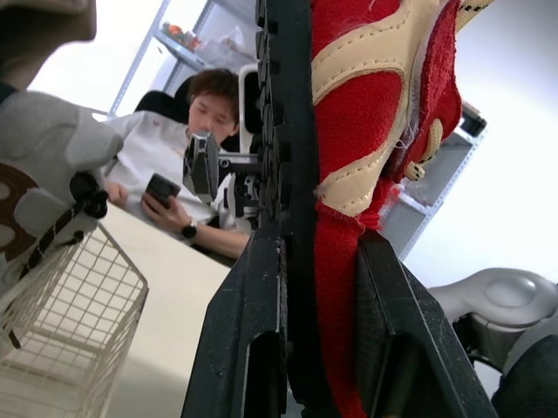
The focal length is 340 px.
I'm curious how wide the phone located at (161, 187) is. (Unit: inches) Answer: 2.6 inches.
From where the camera stands, is the white shirt located at (155, 139) or the phone located at (161, 187) closer? Answer: The phone.
